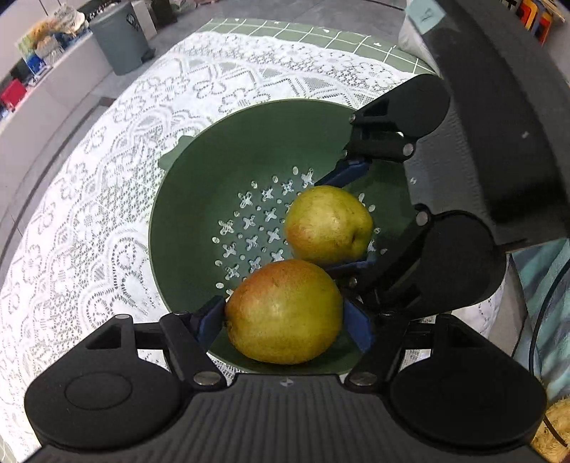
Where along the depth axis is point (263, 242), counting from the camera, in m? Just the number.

0.208

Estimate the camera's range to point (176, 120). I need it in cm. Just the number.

28.0

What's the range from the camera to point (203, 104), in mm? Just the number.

286

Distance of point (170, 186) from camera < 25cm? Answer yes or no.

yes

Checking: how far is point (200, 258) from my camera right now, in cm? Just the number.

18.1

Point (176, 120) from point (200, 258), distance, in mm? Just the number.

199

